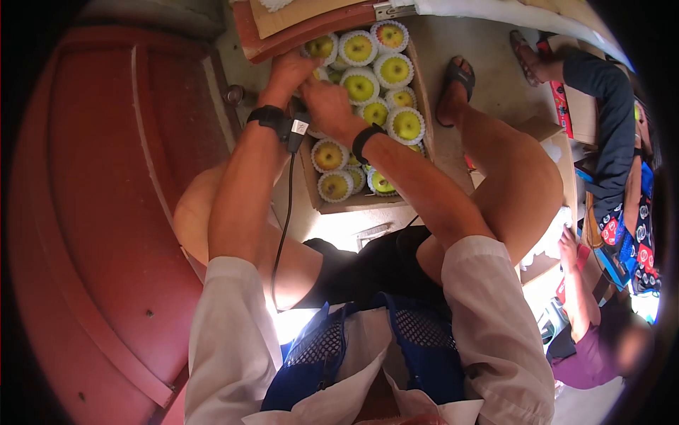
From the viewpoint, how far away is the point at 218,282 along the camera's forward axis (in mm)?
205

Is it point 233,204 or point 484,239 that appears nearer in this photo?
point 484,239

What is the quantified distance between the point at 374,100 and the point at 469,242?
340 millimetres

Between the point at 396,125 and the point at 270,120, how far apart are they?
0.793ft

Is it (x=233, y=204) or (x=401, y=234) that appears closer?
(x=233, y=204)

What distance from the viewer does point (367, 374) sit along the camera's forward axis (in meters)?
0.15

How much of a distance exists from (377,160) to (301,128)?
0.13m

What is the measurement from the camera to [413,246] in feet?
1.37

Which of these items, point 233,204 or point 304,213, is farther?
point 304,213

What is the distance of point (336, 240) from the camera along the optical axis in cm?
74.8

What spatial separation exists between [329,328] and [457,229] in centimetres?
20.4

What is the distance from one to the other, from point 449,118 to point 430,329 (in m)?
0.53

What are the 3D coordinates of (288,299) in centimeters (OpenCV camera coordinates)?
(-9.3, 15.0, 38.7)

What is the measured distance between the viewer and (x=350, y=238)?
2.468 feet

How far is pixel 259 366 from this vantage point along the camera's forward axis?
7.38 inches

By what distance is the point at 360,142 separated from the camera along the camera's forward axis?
0.33m

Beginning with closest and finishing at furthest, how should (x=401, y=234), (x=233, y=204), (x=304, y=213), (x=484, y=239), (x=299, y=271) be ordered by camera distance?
(x=484, y=239)
(x=233, y=204)
(x=299, y=271)
(x=401, y=234)
(x=304, y=213)

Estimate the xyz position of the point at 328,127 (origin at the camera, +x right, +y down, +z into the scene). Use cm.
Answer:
(-1.5, -16.4, 36.0)

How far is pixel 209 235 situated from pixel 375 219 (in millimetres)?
562

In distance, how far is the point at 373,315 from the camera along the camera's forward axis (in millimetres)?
273

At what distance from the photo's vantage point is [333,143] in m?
0.46

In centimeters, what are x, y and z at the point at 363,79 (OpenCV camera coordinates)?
(5.1, -27.4, 36.0)

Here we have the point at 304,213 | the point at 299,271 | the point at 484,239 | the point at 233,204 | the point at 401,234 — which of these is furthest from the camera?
the point at 304,213
